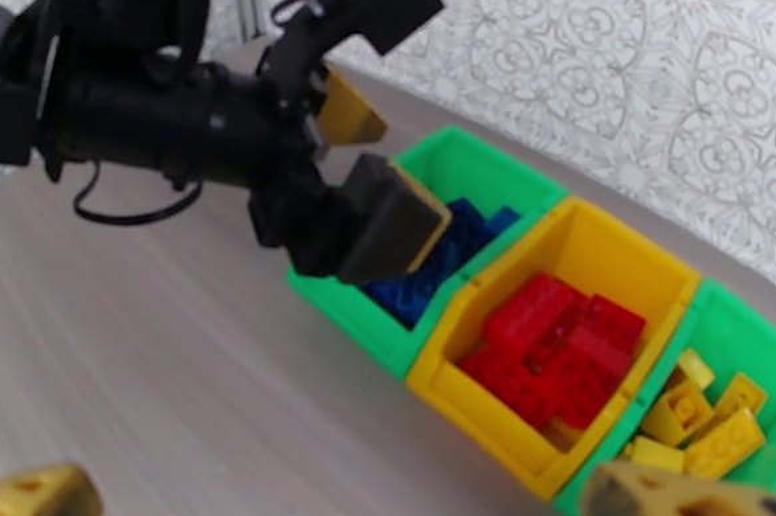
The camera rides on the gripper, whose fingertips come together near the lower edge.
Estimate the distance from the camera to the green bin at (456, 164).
approximately 455mm
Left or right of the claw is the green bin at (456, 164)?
right
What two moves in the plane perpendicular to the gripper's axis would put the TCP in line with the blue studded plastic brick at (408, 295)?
43mm right / 134mm down
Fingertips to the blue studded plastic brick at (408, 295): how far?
approximately 304mm
